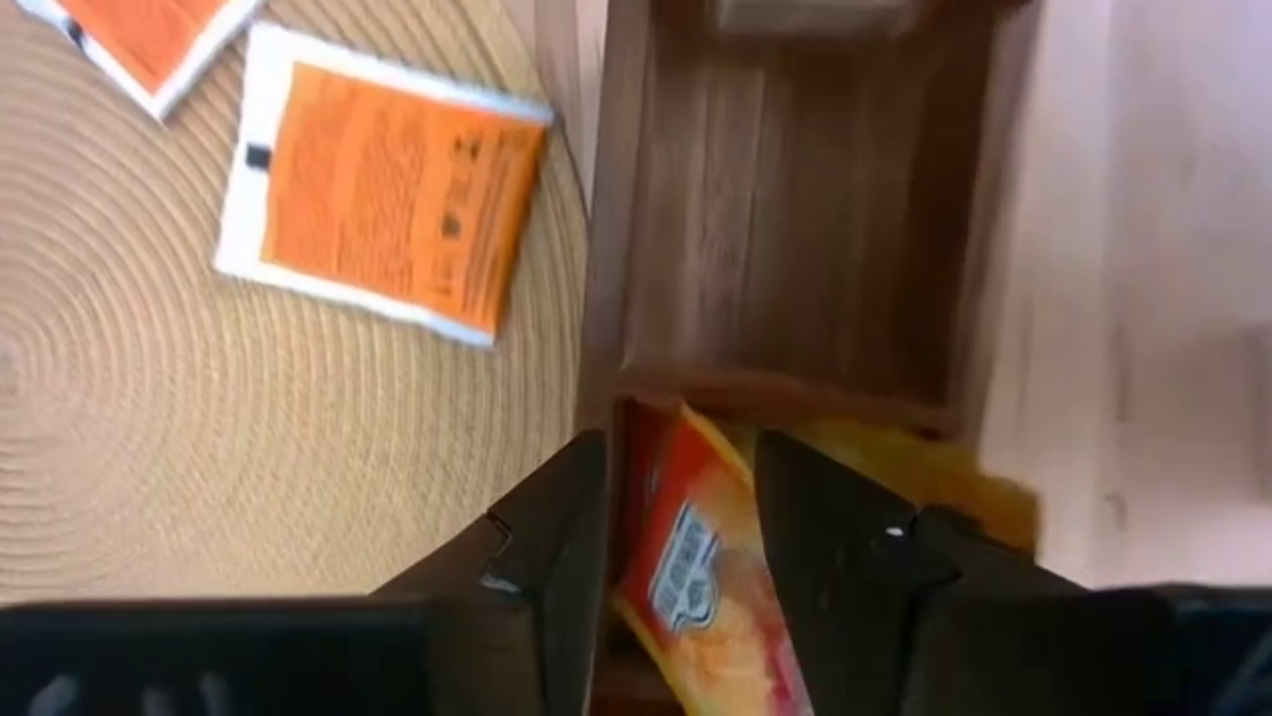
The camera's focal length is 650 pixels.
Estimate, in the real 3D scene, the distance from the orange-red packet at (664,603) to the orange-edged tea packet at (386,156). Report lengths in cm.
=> about 13.0cm
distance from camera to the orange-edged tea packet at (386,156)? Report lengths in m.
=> about 0.169m
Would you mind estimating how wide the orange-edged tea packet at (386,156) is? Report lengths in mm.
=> about 82mm
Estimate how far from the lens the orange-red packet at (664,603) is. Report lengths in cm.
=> about 12.7cm
